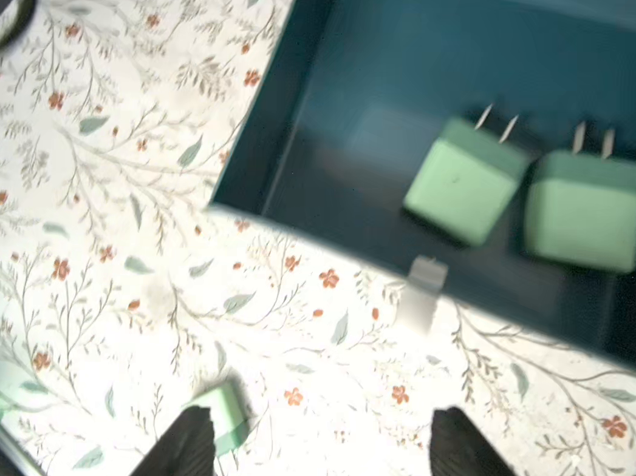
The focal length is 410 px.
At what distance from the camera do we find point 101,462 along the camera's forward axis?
0.379 m

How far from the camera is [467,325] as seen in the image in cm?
34.7

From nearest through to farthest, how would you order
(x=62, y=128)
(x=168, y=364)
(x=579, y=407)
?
(x=579, y=407) → (x=168, y=364) → (x=62, y=128)

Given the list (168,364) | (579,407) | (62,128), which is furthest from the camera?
(62,128)

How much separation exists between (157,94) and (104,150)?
74mm

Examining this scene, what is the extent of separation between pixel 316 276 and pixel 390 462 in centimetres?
15.2

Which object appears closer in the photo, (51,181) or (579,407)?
(579,407)

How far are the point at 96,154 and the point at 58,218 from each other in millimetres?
69

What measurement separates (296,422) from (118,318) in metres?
0.185

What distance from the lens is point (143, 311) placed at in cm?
38.9

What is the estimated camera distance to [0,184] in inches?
16.76

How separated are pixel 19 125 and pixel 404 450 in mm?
479

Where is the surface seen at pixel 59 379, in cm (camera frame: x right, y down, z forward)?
(-23.6, 11.8, 39.4)

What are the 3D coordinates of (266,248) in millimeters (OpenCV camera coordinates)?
(-46, 7, 378)

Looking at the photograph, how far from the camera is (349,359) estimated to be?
359 mm

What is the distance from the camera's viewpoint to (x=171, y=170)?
400 mm

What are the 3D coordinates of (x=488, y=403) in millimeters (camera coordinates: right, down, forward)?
(138, 123, 339)

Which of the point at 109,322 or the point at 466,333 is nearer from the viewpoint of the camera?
the point at 466,333

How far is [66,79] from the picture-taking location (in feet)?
1.405

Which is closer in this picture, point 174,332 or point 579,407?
point 579,407

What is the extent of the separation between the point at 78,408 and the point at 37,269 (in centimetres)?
12.9

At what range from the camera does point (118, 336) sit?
0.390m

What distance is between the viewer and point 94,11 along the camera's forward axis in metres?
0.432
